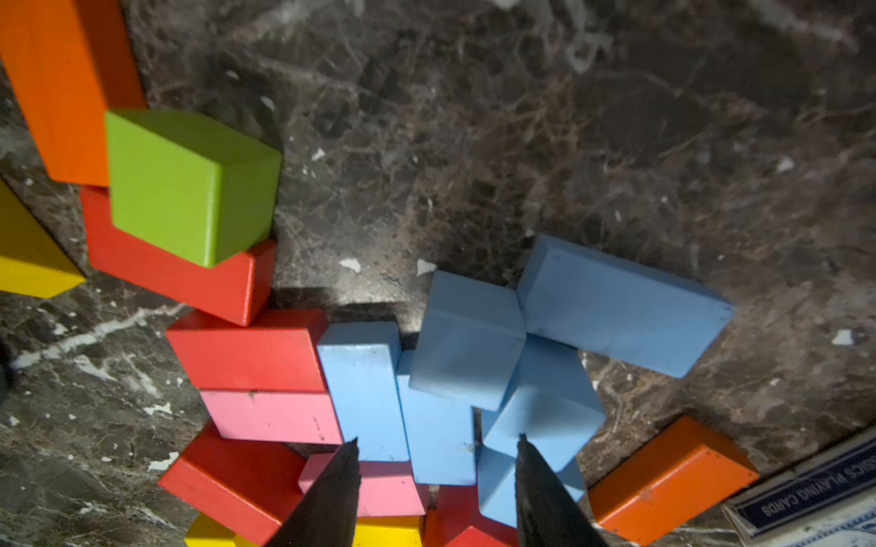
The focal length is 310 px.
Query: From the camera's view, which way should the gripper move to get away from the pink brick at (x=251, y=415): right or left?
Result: right
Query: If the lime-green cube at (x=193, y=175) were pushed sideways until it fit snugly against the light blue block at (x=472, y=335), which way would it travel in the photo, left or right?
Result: right
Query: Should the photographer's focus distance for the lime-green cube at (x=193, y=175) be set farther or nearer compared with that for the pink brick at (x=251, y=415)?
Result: nearer
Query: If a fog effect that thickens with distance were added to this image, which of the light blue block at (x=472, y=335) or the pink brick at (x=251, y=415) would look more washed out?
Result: the pink brick
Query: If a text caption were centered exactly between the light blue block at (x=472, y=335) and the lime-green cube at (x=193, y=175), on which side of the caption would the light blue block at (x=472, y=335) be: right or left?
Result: right
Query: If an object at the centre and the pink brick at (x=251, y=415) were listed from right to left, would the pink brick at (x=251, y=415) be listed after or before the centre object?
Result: after
